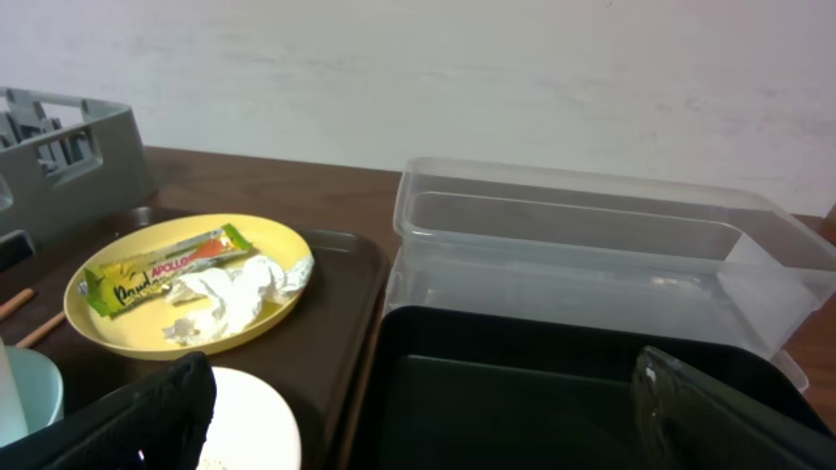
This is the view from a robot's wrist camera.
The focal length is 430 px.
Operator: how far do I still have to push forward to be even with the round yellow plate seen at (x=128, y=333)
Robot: The round yellow plate seen at (x=128, y=333): 17.6 cm.
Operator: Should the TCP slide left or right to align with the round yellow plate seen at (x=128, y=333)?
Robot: Confirmed: left.
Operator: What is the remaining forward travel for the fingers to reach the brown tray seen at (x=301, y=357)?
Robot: Close to 17.0 cm.
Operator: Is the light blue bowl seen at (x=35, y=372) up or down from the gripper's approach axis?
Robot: For pointing at the light blue bowl seen at (x=35, y=372), the required vertical shift in the end effector's frame is down.
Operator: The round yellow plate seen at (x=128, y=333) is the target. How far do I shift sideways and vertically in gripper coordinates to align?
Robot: In the tool frame, pointing the fingers straight at the round yellow plate seen at (x=128, y=333) calls for a shift of 21.0 cm to the left and 12.3 cm down.
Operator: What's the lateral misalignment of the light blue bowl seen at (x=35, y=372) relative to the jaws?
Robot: 20.5 cm to the left, approximately.
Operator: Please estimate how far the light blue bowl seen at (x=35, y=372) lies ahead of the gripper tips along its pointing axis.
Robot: The light blue bowl seen at (x=35, y=372) is 10.2 cm ahead.
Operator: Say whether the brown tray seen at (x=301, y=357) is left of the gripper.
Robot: Yep.
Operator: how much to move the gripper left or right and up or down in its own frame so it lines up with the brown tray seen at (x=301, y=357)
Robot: The alignment correction needed for the brown tray seen at (x=301, y=357) in the gripper frame is 8.3 cm to the left and 13.9 cm down.
